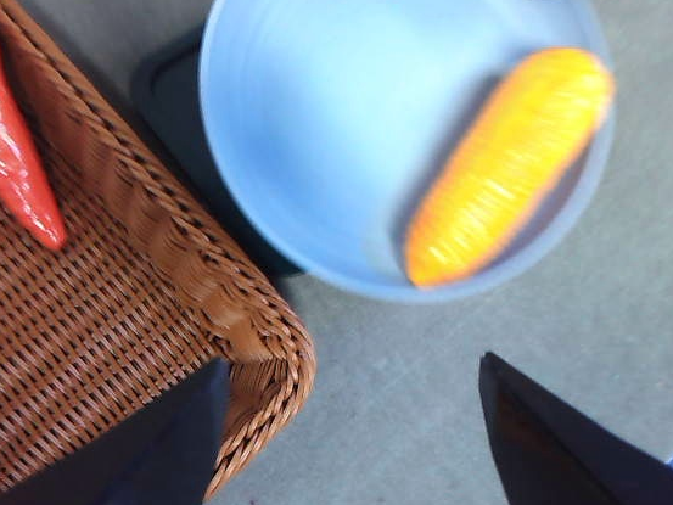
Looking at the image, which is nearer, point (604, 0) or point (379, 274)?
point (379, 274)

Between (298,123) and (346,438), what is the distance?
0.607 ft

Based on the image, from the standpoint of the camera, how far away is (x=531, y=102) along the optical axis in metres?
0.269

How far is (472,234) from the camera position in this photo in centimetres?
28.1

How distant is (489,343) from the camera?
0.343 metres

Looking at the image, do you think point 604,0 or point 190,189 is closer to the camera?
point 190,189

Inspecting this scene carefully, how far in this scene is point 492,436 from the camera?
4.45 inches

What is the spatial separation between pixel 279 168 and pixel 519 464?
0.749 ft

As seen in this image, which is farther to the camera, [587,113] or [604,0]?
[604,0]

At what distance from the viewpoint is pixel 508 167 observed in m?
0.273

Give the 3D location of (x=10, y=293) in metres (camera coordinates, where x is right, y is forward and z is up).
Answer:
(-0.181, 0.316, -0.023)

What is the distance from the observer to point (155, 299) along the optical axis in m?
0.324

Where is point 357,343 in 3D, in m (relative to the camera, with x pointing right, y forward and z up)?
(0.013, 0.336, -0.055)

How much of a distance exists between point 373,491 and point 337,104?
0.732 feet

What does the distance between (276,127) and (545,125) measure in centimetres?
14.1

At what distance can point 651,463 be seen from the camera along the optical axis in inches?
3.05

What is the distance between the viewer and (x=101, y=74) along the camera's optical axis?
35.1 centimetres

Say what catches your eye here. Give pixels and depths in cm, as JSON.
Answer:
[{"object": "orange-yellow corn", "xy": [505, 163], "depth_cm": 27.3}, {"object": "brown wicker basket", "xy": [105, 310], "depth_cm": 31.8}, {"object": "red-orange carrot", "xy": [7, 127], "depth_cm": 29.1}, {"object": "light-blue plate", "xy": [321, 102], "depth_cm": 30.9}]
